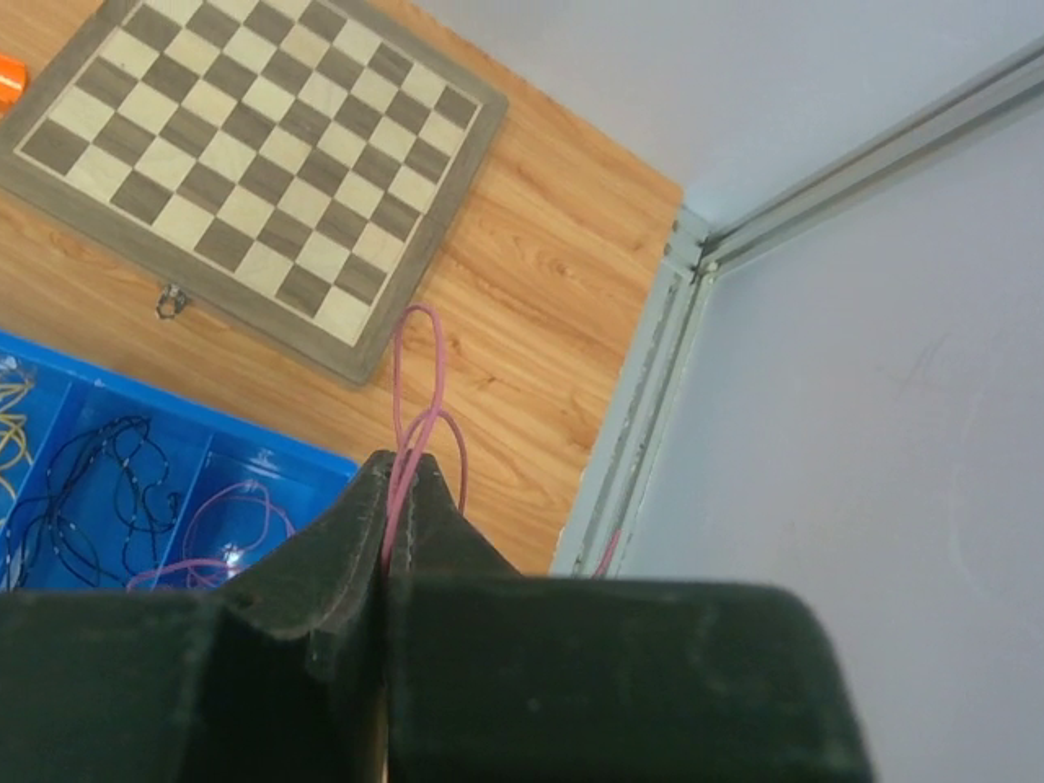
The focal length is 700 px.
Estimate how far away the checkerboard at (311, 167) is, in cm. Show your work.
Actual size ~ 28.7 cm
Edge pixels: (75, 39), (441, 237)
Apparent size = sqrt((441 - 75)**2 + (237 - 39)**2) = 416 px
Depth = focal length * actual size / apparent size = 700 * 28.7 / 416 = 48.3 cm
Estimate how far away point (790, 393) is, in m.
0.522
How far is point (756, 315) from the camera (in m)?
0.611
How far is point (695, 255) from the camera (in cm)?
69.2
